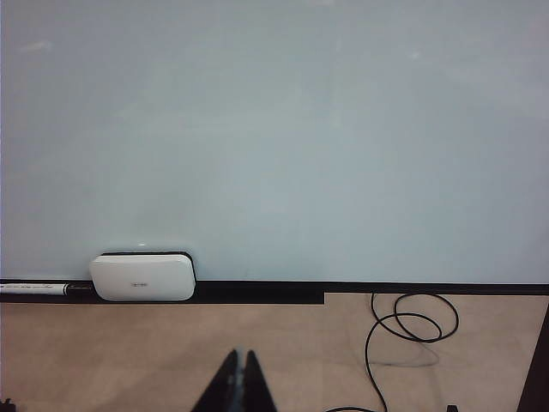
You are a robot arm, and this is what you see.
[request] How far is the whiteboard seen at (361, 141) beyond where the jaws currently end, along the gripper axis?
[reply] Roughly 0.33m.
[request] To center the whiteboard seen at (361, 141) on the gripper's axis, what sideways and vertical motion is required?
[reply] You'd move 0.09m to the right and 0.08m down.
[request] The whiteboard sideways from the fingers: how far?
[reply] Looks like 0.09m to the right.
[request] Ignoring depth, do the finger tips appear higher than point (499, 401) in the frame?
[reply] Yes.
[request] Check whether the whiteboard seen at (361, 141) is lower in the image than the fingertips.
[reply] No.
